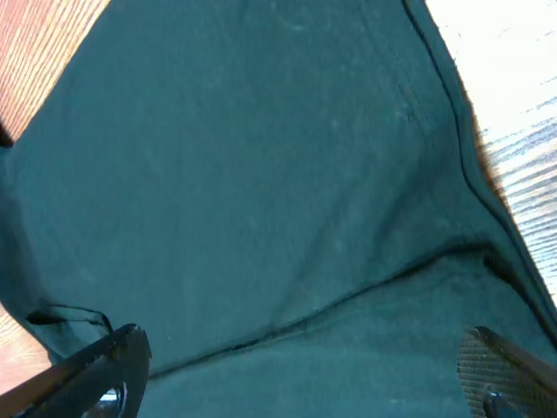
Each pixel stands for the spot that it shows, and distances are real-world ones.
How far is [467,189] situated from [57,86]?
0.32 metres

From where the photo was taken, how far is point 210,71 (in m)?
0.22

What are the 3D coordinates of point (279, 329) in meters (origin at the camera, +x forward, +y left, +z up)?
(0.267, -0.001, -0.085)

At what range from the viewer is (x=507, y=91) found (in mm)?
144

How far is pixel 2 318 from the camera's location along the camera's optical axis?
626 millimetres

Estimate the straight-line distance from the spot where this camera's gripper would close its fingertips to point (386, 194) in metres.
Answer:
0.11

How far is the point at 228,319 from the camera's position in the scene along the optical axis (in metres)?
0.30

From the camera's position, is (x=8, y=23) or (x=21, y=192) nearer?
(x=8, y=23)

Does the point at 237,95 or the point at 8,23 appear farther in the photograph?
the point at 8,23

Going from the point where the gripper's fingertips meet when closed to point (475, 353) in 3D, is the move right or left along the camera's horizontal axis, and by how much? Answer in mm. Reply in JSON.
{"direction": "right", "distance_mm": 40}

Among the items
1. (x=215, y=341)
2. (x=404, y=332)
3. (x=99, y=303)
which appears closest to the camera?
(x=404, y=332)

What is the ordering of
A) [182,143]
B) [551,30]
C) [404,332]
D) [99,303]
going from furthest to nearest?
[99,303] → [182,143] → [404,332] → [551,30]

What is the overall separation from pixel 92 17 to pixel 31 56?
9.4 cm

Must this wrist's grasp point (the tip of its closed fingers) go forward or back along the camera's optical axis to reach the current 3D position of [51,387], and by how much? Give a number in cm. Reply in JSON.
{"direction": "back", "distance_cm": 3.1}

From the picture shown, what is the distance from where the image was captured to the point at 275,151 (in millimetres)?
217

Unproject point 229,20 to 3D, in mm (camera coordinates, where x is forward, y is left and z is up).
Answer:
(204, 26, 102)

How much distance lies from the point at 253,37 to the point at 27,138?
283mm

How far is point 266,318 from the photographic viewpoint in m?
0.27

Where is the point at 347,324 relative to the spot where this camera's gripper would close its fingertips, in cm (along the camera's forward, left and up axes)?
(13.6, -3.7, -3.7)

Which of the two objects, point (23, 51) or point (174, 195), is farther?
point (23, 51)

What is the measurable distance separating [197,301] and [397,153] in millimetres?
208

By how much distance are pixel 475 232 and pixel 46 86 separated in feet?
1.13

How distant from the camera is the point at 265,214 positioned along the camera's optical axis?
0.782 ft

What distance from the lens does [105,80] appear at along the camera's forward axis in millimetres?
279

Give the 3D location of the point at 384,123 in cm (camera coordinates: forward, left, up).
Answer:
(17.6, -5.1, 4.1)

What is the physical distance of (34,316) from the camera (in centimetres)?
50.2

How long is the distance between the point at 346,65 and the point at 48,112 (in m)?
0.28
